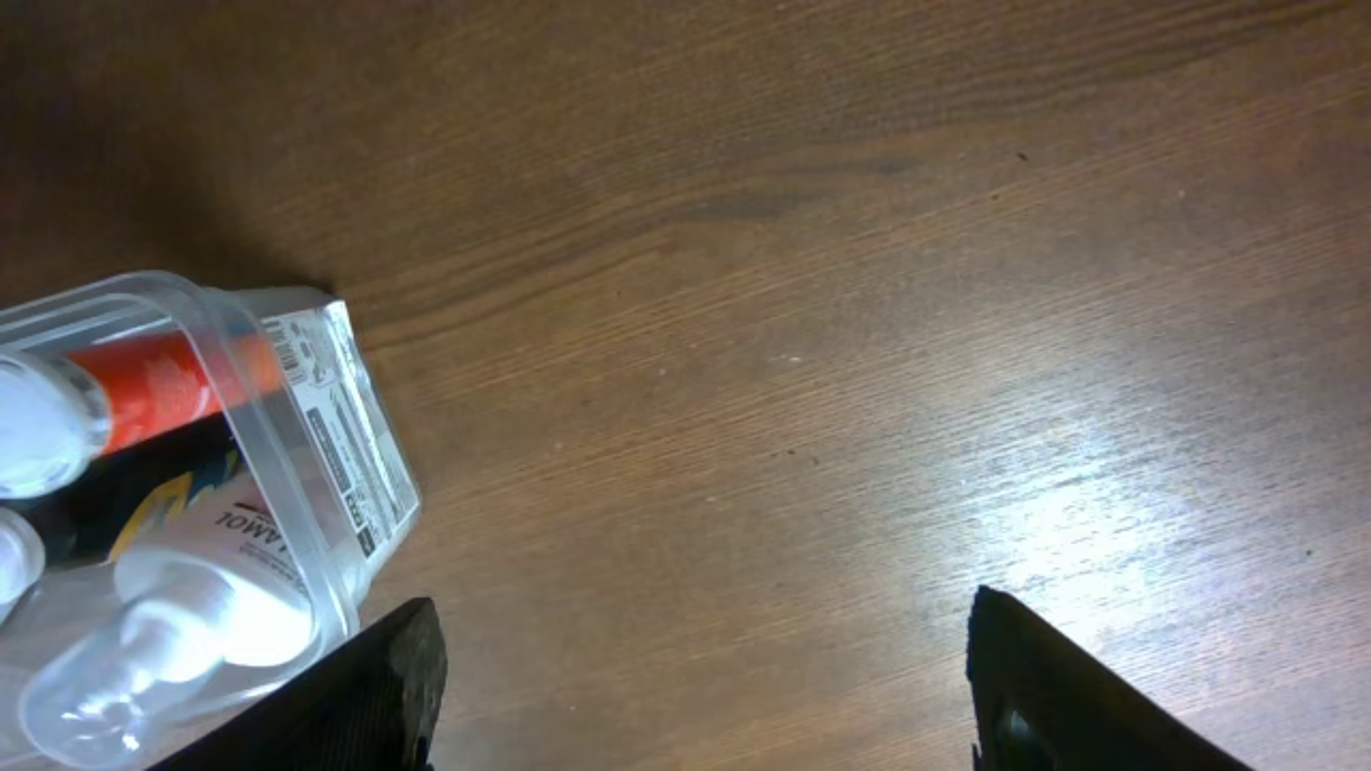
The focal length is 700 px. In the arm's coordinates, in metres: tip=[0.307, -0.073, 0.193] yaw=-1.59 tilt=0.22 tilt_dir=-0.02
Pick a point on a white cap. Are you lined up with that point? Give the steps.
White cap: at (50, 429)
Where the gripper would land: (682, 367)
Offset right in the picture ≈ -0.143 m
Offset up in the picture ≈ 0.011 m, ignoring height (the point only appears below the landing spot because of the viewpoint)
Picture right, in the arm's axes = (cos(yaw), sin(yaw)) = (cos(-1.59), sin(-1.59)) = (-0.019, -1.000)
Picture up, in the arm's axes = (-sin(yaw), cos(yaw)) = (1.000, -0.019)
Move = offset right × picture right + offset up × picture up = -0.143 × (-0.019, -1.000) + 0.011 × (1.000, -0.019) = (0.014, 0.143) m
New position = tip + move = (0.307, -0.073) + (0.014, 0.143) = (0.321, 0.070) m
Distance to move = √(0.014² + 0.143²) = 0.144 m
Lined up (within 0.02 m)? 0.144 ≥ 0.02, so no
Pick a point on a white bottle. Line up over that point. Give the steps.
White bottle: at (206, 577)
Where the gripper would land: (682, 367)
Offset right in the picture ≈ -0.143 m
Offset up in the picture ≈ -0.047 m
Picture right, in the arm's axes = (cos(yaw), sin(yaw)) = (cos(-1.59), sin(-1.59)) = (-0.019, -1.000)
Picture up, in the arm's axes = (-sin(yaw), cos(yaw)) = (1.000, -0.019)
Move = offset right × picture right + offset up × picture up = -0.143 × (-0.019, -1.000) + (-0.047) × (1.000, -0.019) = (-0.044, 0.144) m
New position = tip + move = (0.307, -0.073) + (-0.044, 0.144) = (0.263, 0.071) m
Distance to move = √((-0.044)² + 0.144²) = 0.151 m
Lined up to begin with (within 0.02 m)? 0.151 ≥ 0.02, so no
